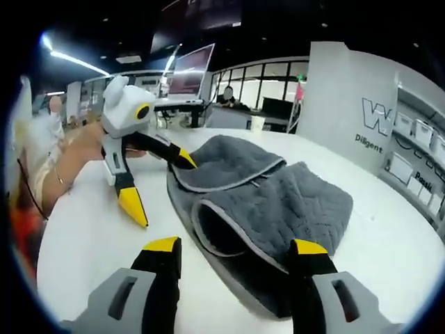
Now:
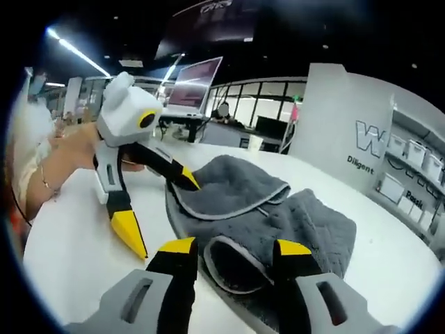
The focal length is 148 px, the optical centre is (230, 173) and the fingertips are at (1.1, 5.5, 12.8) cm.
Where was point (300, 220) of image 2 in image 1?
[286, 189]
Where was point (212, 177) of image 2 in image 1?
[207, 156]
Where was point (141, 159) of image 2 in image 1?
[143, 146]
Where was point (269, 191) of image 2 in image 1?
[263, 166]
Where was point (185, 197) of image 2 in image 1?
[183, 175]
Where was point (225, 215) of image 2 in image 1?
[218, 188]
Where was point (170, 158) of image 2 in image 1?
[168, 142]
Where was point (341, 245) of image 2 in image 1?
[333, 217]
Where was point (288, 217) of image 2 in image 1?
[276, 188]
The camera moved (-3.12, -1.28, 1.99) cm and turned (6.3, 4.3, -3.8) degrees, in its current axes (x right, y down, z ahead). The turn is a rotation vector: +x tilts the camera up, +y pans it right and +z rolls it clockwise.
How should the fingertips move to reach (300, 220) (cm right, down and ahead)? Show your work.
Match in image 1: (286, 189)
Lens distortion: too large to triangulate
Estimated depth ≈ 16.9 cm
Right of the camera ≈ 9.1 cm
Down from the camera ≈ 6.0 cm
From the fingertips = (right, down, depth) - fingertips = (9.1, 6.0, 16.9) - (1.1, 5.5, 12.8) = (8.0, 0.5, 4.1) cm
Is that point where the fingertips would close? no
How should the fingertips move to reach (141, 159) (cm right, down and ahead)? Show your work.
Match in image 1: (143, 146)
Lens distortion: too large to triangulate
Estimated depth ≈ 19.8 cm
Right of the camera ≈ -13.7 cm
Down from the camera ≈ -2.2 cm
From the fingertips = (right, down, depth) - fingertips = (-13.7, -2.2, 19.8) - (1.1, 5.5, 12.8) = (-14.8, -7.7, 7.0) cm
Is that point where the fingertips would close? no
